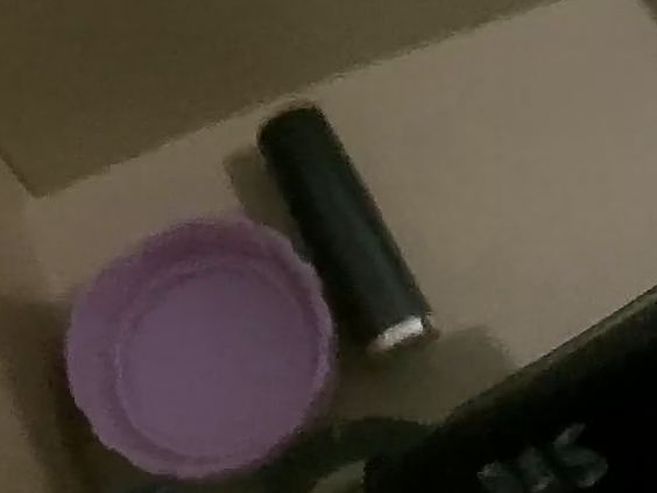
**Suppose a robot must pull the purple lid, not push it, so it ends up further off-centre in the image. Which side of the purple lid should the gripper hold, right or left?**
Left

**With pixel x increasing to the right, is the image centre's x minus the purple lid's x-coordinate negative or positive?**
Positive

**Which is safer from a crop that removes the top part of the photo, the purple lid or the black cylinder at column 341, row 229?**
The purple lid

